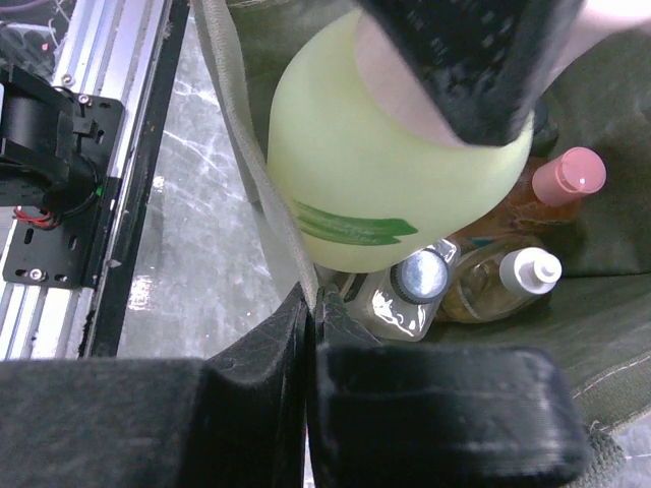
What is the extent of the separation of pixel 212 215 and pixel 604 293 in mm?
349

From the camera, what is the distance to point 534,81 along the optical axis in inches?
2.16

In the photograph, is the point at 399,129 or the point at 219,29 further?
the point at 219,29

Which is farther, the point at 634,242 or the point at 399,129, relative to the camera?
the point at 634,242

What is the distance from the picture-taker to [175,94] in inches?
17.21

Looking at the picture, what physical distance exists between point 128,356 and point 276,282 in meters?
0.379

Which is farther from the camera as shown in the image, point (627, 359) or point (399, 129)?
point (627, 359)

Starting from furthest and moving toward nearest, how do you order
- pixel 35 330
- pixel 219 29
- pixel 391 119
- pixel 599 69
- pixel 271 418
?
1. pixel 35 330
2. pixel 599 69
3. pixel 219 29
4. pixel 391 119
5. pixel 271 418

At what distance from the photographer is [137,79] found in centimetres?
43.4

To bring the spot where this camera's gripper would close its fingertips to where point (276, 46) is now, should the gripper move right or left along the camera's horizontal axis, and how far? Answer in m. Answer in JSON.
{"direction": "left", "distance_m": 0.023}

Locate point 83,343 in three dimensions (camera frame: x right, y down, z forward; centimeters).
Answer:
(-23.8, 9.7, 37.8)

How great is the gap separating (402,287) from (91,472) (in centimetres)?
22.1

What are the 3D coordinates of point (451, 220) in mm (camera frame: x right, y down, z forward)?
(36, -6, 123)

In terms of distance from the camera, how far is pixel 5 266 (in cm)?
37.2

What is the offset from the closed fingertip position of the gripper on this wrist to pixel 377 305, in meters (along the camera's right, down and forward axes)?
(0.031, 0.024, 0.103)

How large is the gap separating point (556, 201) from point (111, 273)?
1.303 ft

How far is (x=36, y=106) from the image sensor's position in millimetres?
281

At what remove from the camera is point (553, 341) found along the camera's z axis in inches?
8.74

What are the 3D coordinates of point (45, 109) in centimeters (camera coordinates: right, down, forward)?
(-20.8, -9.5, 28.6)

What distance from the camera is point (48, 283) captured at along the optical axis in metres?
0.372

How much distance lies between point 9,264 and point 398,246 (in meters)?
0.399

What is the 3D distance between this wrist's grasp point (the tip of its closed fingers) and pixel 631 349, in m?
0.136

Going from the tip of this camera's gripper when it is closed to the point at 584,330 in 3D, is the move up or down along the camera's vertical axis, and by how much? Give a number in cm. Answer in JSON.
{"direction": "down", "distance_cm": 3.2}

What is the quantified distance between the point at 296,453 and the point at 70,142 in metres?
0.343

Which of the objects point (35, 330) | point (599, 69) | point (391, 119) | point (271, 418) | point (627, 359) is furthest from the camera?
point (35, 330)

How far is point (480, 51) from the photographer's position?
0.179 ft

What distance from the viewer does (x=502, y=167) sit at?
106mm
